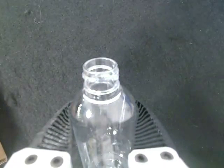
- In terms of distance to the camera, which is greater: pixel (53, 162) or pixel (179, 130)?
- Pixel (179, 130)
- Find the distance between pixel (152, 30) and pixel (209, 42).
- 68 mm
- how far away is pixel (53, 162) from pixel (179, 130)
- 154 mm
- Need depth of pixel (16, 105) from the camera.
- 213 mm
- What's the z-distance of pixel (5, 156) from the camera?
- 202 mm
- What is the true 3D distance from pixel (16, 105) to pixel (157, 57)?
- 193 mm
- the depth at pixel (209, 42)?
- 191 mm
